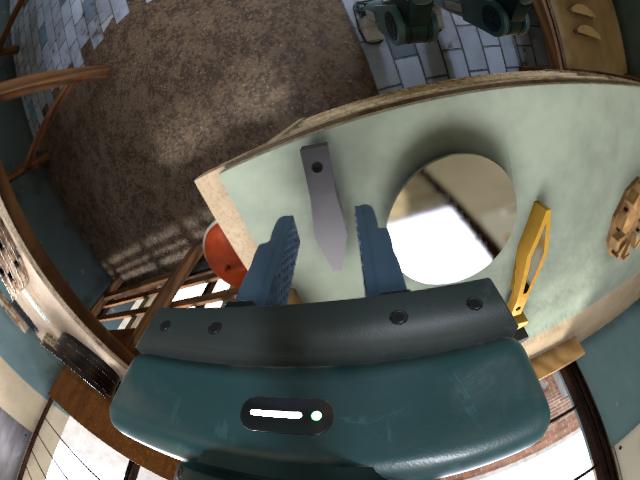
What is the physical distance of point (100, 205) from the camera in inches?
47.12

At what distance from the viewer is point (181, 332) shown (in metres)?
0.064

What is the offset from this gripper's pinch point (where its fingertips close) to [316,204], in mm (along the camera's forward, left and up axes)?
(3, 6, 13)

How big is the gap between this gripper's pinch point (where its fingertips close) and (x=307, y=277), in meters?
0.074

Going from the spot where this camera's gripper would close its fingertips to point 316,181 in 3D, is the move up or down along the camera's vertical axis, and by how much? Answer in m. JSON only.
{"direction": "up", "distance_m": 0.025}

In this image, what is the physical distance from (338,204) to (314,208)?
0.015 m

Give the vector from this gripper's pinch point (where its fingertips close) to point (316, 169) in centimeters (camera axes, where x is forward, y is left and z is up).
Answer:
(-0.3, 0.6, 3.4)

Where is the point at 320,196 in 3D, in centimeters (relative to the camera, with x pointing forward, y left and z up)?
(15.2, 0.0, 2.7)

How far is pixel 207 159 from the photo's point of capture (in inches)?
41.20

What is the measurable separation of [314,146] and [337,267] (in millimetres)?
87

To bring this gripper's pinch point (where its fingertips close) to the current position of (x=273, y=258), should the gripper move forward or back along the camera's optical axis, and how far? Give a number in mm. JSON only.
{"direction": "back", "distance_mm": 39}

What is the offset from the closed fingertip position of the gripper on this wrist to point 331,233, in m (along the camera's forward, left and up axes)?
(0.013, -0.004, -0.005)

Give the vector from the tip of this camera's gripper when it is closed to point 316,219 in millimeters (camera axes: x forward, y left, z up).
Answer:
(8, 6, 4)

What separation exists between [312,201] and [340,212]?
1.9 centimetres

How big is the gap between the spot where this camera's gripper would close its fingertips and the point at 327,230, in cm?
1.3

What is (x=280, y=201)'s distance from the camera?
0.175m

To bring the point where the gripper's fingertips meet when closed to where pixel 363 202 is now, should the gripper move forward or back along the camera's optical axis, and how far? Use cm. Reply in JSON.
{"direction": "forward", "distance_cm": 1.9}

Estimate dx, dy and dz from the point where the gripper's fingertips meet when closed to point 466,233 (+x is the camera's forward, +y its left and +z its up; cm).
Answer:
(0.4, -10.0, -0.5)

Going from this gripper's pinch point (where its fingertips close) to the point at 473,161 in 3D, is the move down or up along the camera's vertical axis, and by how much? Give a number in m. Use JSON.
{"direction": "up", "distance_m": 0.039}

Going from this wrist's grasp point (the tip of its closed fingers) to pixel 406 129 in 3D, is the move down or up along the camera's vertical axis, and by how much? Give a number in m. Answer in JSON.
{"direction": "up", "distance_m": 0.061}
